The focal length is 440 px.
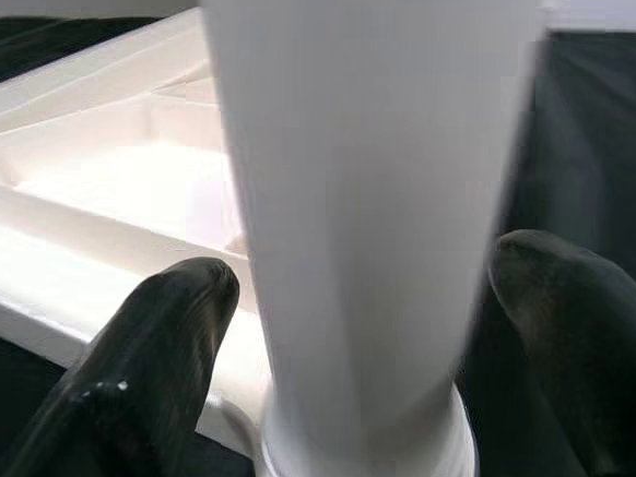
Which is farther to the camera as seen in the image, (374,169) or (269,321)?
(269,321)

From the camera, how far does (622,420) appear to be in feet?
0.201

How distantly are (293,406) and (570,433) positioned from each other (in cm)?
5.5

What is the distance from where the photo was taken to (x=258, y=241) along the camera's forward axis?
71 millimetres

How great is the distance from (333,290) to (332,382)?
0.83 inches

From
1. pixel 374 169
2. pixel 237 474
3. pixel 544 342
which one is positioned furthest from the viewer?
pixel 237 474

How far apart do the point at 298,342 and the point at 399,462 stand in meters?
0.033

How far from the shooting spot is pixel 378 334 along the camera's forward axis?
70 mm

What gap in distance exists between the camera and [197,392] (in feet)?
0.275

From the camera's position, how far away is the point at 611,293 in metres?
0.070

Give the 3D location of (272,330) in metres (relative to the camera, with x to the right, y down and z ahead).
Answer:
(-0.008, 0.017, 0.081)

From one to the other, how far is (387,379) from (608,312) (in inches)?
1.41

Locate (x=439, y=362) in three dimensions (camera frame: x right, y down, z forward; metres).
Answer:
(0.022, 0.022, 0.079)

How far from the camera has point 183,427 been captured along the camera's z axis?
0.077 meters

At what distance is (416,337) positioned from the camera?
72mm

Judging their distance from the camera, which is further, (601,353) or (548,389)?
(548,389)

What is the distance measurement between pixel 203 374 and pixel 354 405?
0.028m

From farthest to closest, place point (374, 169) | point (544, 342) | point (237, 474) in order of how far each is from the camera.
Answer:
point (237, 474) > point (544, 342) > point (374, 169)

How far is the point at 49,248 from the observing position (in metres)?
0.175

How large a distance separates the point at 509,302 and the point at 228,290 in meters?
0.055

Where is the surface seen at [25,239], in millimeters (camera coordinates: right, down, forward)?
(-116, 0, 179)

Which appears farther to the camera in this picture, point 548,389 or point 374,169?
point 548,389

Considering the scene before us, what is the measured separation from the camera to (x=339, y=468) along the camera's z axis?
8.9 cm
